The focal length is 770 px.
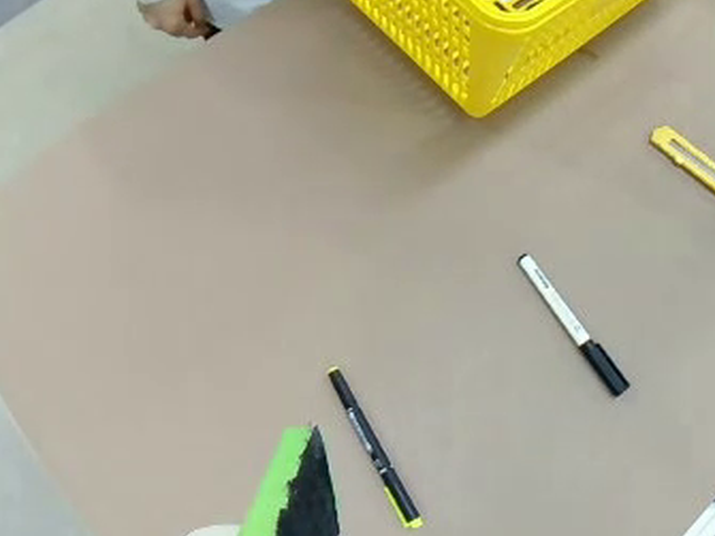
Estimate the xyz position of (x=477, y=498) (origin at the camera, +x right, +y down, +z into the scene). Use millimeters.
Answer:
(86, 175, 560)

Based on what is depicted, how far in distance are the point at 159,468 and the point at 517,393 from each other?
0.284 metres

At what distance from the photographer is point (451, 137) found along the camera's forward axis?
2.185 ft

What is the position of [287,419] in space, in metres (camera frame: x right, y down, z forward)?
(-0.056, 0.115, 0.582)

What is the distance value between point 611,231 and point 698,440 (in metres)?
0.194

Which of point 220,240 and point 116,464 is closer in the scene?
point 116,464

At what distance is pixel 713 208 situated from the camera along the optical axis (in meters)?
0.642

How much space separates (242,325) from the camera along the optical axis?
0.608 m

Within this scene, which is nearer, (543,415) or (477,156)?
(543,415)

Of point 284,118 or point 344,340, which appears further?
point 284,118

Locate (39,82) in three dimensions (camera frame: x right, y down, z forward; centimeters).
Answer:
(-80.6, -44.3, 178.4)

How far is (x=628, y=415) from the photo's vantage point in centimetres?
57.9

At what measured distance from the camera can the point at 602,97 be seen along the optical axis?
0.682 metres

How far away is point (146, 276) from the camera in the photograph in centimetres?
62.2

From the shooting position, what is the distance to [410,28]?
0.625 metres

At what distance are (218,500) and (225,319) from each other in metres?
0.142

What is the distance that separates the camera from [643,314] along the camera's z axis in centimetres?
60.8

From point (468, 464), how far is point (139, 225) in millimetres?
331

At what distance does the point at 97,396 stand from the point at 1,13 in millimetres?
1693

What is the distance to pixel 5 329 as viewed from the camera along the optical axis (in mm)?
604

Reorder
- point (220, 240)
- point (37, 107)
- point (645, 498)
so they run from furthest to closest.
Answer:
point (37, 107), point (220, 240), point (645, 498)

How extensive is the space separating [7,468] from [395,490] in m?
1.192

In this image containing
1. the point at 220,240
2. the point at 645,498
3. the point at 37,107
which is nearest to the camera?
the point at 645,498
